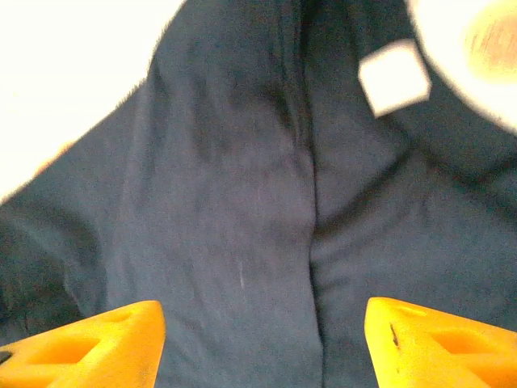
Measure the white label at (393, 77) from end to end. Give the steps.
True span ≈ 3.1 cm
Edge pixels: (382, 48), (404, 105)
Span in pixels = √((404 - 382)² + (105 - 48)²) = 61 px
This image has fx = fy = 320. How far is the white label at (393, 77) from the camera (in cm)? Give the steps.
Depth = focal length · true span / span in pixels = 320 · 3.1 / 61 = 16.3 cm
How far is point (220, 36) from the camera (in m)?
0.202
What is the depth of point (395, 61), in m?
0.158
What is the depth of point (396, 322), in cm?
7.5
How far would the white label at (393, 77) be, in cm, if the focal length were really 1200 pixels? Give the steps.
Depth = focal length · true span / span in pixels = 1200 · 3.1 / 61 = 61.0 cm
